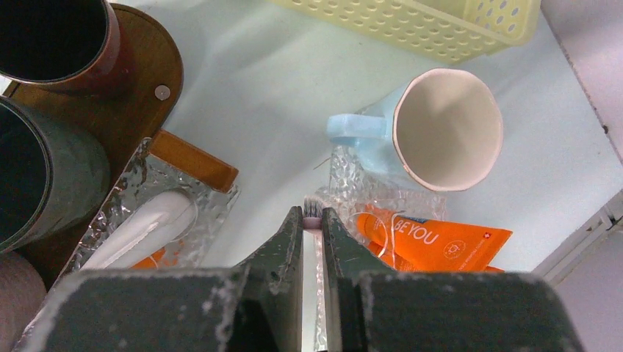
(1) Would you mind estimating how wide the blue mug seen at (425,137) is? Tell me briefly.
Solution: The blue mug seen at (425,137): about 74 mm.
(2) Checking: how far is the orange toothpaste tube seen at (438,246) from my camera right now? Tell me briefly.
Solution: Roughly 207 mm from the viewpoint.
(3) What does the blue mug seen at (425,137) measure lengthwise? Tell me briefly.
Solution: Probably 104 mm.
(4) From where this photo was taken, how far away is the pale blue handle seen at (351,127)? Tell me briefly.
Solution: 204 mm, roughly.
